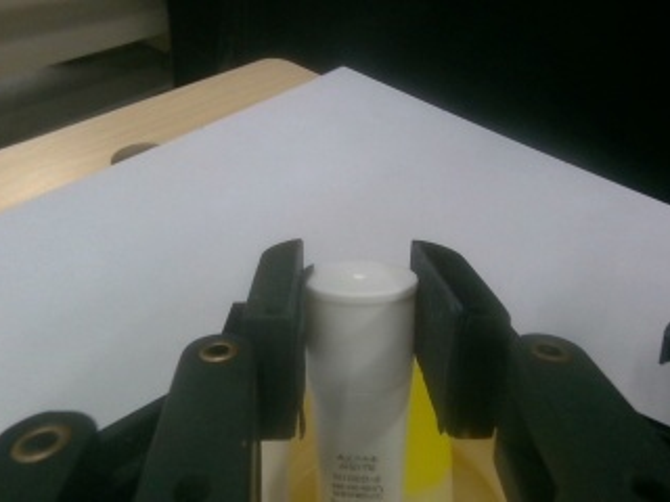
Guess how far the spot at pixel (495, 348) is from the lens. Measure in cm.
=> Roughly 7.6 cm from the viewpoint.
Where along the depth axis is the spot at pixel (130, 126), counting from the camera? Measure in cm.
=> Close to 40.1 cm.
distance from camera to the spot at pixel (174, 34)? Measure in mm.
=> 1335 mm or so.
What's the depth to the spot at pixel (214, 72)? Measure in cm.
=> 138.2 cm.
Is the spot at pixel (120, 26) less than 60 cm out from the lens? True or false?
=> False
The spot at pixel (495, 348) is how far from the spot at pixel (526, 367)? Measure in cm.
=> Straight line: 0.7 cm.
